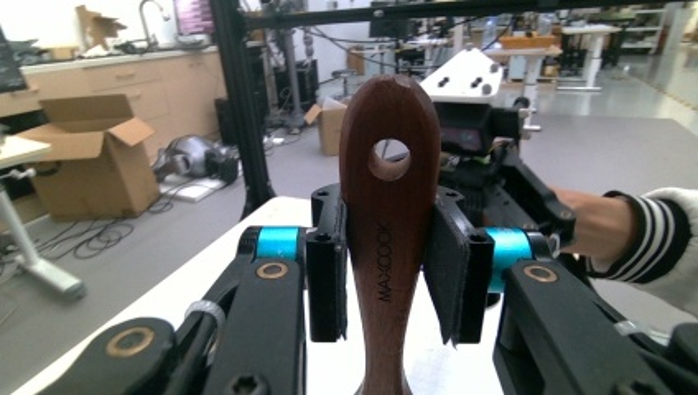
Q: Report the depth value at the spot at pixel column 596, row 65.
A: The spot at pixel column 596, row 65 sits about 451 cm away.
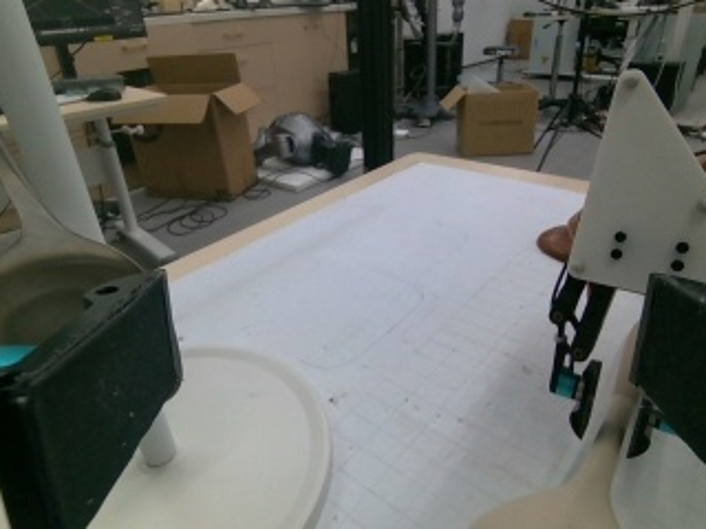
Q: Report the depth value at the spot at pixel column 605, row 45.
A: The spot at pixel column 605, row 45 sits about 431 cm away.
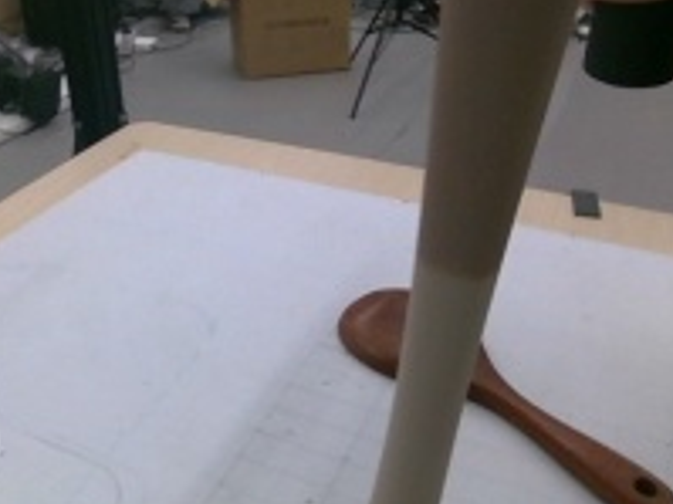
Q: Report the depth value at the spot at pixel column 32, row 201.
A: The spot at pixel column 32, row 201 sits about 59 cm away.
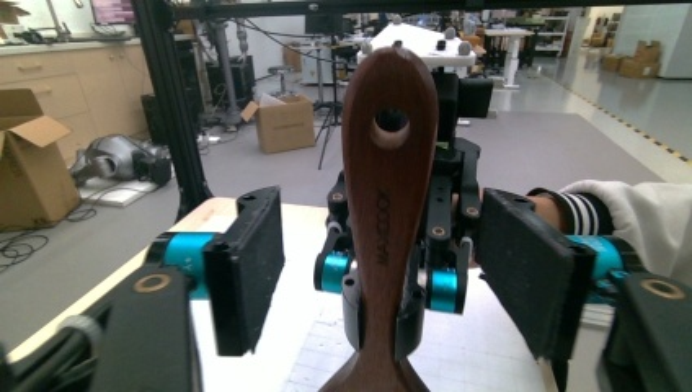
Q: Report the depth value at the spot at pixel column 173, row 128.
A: The spot at pixel column 173, row 128 sits about 132 cm away.
